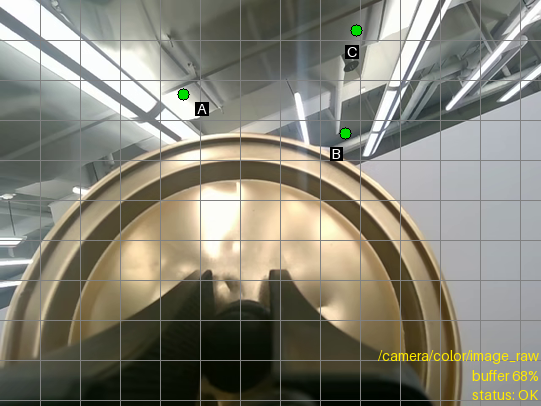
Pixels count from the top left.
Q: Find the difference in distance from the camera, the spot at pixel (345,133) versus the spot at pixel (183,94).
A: 1.63 metres more distance.
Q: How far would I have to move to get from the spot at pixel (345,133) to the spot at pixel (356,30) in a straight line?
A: About 1.85 metres, straight-line.
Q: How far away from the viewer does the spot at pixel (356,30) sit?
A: The depth is 2.26 metres.
